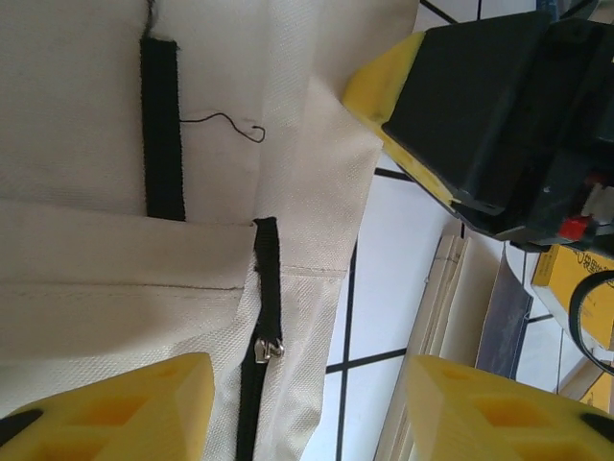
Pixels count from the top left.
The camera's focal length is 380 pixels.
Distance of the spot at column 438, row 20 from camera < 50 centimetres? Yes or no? Yes
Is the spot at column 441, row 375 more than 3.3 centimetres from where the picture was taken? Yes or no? Yes
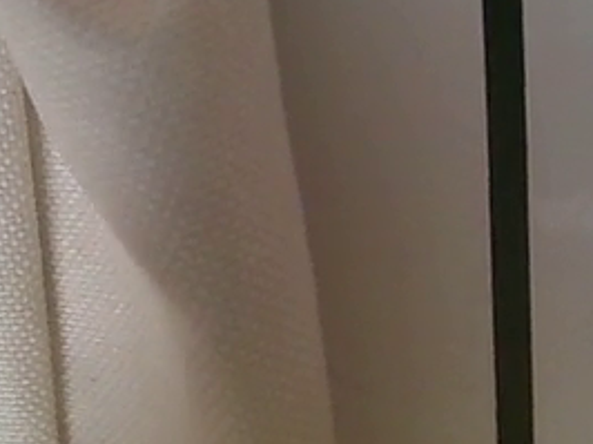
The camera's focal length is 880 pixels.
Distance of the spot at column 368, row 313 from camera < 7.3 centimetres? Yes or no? No
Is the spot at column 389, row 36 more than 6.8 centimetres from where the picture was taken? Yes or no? Yes
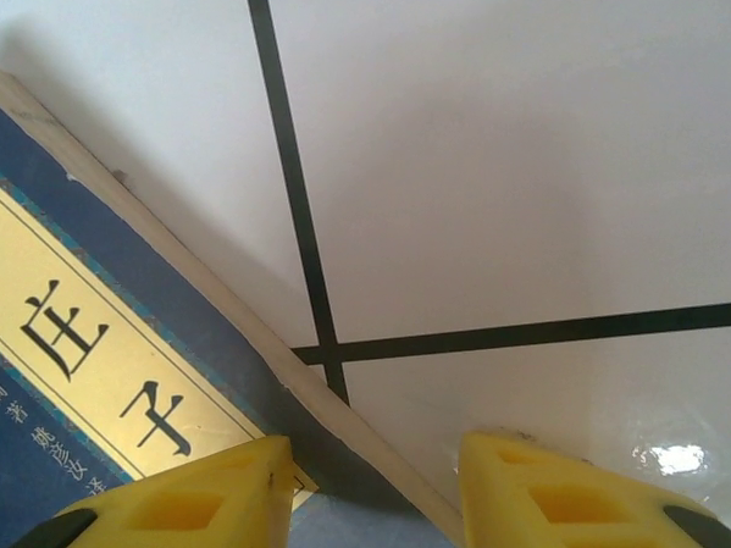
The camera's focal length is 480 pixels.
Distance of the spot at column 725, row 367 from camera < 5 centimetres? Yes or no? No
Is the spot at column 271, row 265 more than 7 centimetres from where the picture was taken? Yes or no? Yes
